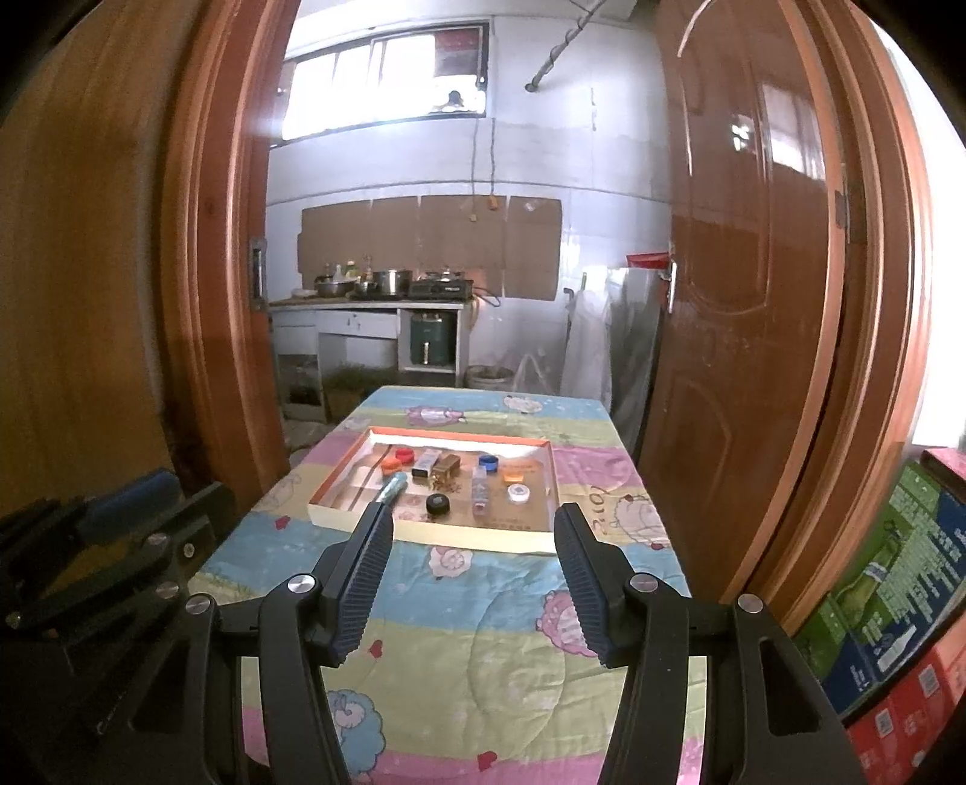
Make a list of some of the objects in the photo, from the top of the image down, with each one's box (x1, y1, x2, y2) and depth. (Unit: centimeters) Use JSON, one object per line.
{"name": "metal cooking pot", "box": [373, 270, 412, 297], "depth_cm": 191.3}
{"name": "metal cooking pot", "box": [315, 276, 355, 298], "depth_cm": 195.5}
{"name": "black gas stove", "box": [408, 277, 473, 301], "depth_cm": 179.3}
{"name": "metal cooking pot", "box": [354, 278, 379, 298], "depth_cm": 188.2}
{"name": "clear plastic bottle", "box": [471, 466, 489, 516], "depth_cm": 47.8}
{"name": "white bottle cap", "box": [507, 484, 530, 504], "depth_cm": 47.7}
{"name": "black bottle cap", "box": [426, 493, 450, 516], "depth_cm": 45.1}

